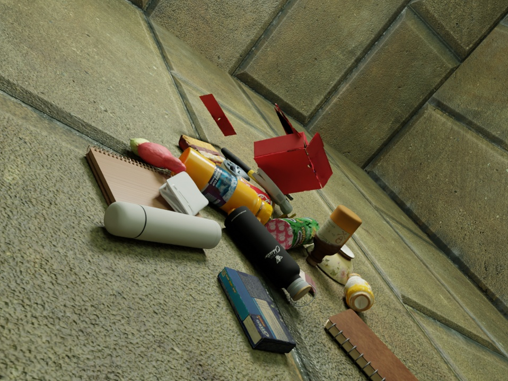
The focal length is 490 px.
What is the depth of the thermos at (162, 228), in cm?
77.4
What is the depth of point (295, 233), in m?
1.118
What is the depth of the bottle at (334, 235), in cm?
115.9
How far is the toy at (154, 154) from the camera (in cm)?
97.7
